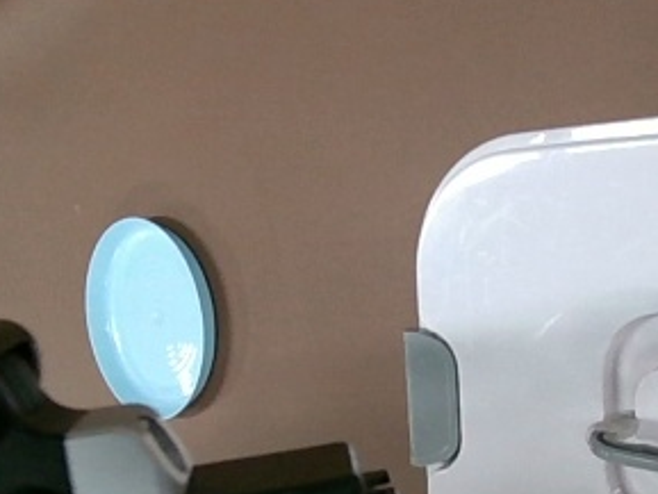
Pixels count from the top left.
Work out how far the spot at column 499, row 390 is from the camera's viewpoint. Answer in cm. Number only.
38.7
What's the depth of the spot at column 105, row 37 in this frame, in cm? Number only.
87.4
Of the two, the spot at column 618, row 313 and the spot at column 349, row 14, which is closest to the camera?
spot at column 618, row 313
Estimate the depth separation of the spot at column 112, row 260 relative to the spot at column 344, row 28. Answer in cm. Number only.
23.3
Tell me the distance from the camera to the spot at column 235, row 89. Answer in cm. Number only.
74.4
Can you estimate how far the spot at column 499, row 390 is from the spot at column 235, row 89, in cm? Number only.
43.1
